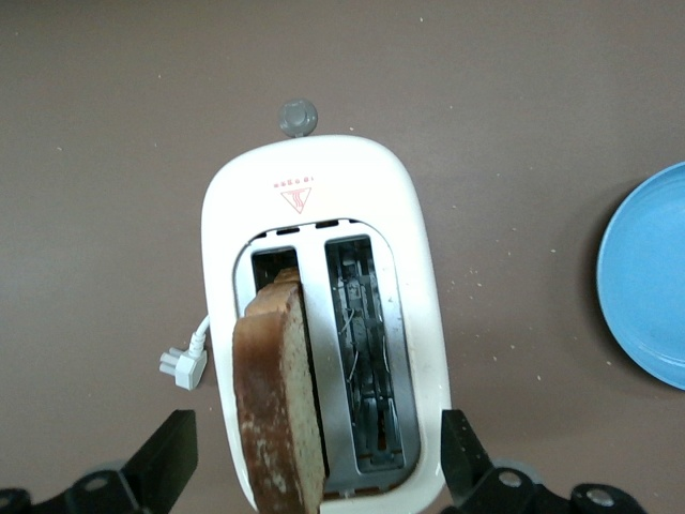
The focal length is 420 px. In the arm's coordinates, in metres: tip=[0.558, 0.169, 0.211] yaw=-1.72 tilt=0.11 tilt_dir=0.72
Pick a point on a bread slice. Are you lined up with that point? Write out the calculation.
Bread slice: pixel (272, 377)
Where the gripper would land: (337, 371)
Error right in the image ≈ -0.016 m
Error up in the image ≈ 0.019 m
Image right, in the arm's axes = (cos(yaw), sin(yaw)) = (cos(-1.72), sin(-1.72)) = (-0.149, -0.989)
Image up, in the arm's axes = (-sin(yaw), cos(yaw)) = (0.989, -0.149)
Move = error right * image right + error up * image up = -0.016 * (-0.149, -0.989) + 0.019 * (0.989, -0.149) = (0.021, 0.013) m
New position = tip + move = (0.558, 0.169) + (0.021, 0.013) = (0.579, 0.182) m
Distance to move = sqrt(0.021^2 + 0.013^2) = 0.025 m
Lined up (within 0.02 m)? 0.025 >= 0.02, so no
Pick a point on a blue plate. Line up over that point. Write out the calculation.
Blue plate: pixel (640, 265)
Where the gripper would land: (337, 371)
Error right in the image ≈ 0.253 m
Error up in the image ≈ 0.051 m
Image right, in the arm's axes = (cos(yaw), sin(yaw)) = (cos(-1.72), sin(-1.72)) = (-0.149, -0.989)
Image up, in the arm's axes = (-sin(yaw), cos(yaw)) = (0.989, -0.149)
Move = error right * image right + error up * image up = 0.253 * (-0.149, -0.989) + 0.051 * (0.989, -0.149) = (0.013, -0.258) m
New position = tip + move = (0.558, 0.169) + (0.013, -0.258) = (0.571, -0.089) m
Distance to move = sqrt(0.013^2 + (-0.258)^2) = 0.258 m
Lined up before the move (within 0.02 m)? 0.258 >= 0.02, so no
